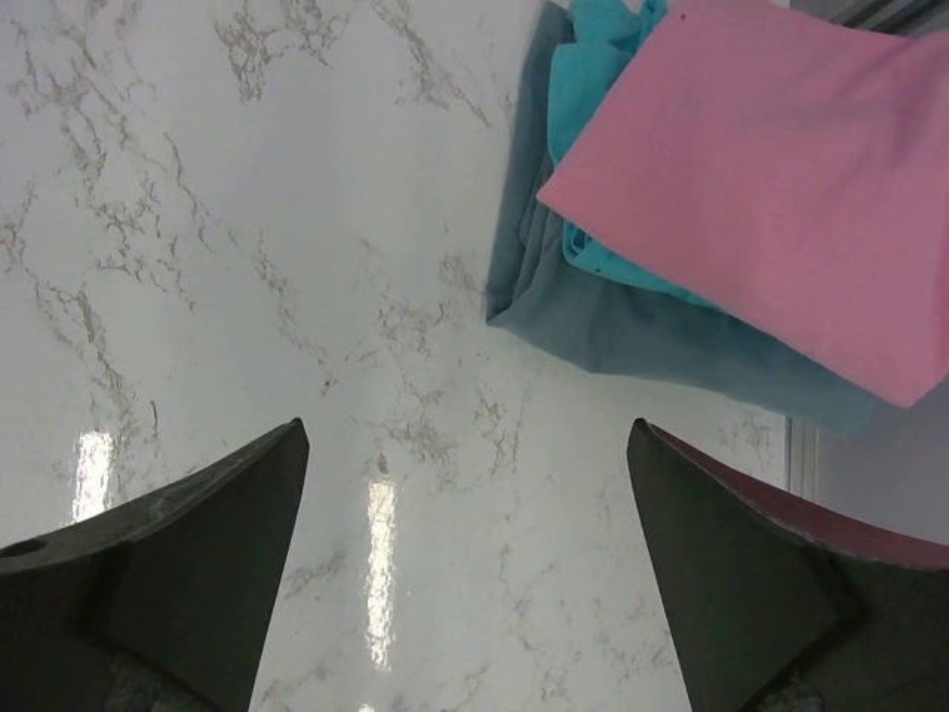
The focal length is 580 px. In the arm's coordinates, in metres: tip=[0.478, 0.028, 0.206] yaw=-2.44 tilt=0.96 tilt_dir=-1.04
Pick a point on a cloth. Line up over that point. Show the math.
Cloth: at (762, 162)
Going straight down, the gripper lands at: (388, 419)
Offset right in the picture: about 0.168 m
Offset up in the picture: about 0.123 m
Picture right, in the arm's axes = (cos(yaw), sin(yaw)) = (cos(-2.44), sin(-2.44)) = (-0.764, -0.645)
Picture up, in the arm's axes = (-sin(yaw), cos(yaw)) = (0.645, -0.764)
Move = offset right * picture right + offset up * picture up = 0.168 * (-0.764, -0.645) + 0.123 * (0.645, -0.764) = (-0.049, -0.202) m
Goal = tip + move = (0.478, 0.028) + (-0.049, -0.202) = (0.429, -0.174) m
Distance to move = sqrt((-0.049)^2 + (-0.202)^2) = 0.208 m
Lined up before the move (within 0.02 m)? 0.208 >= 0.02, so no
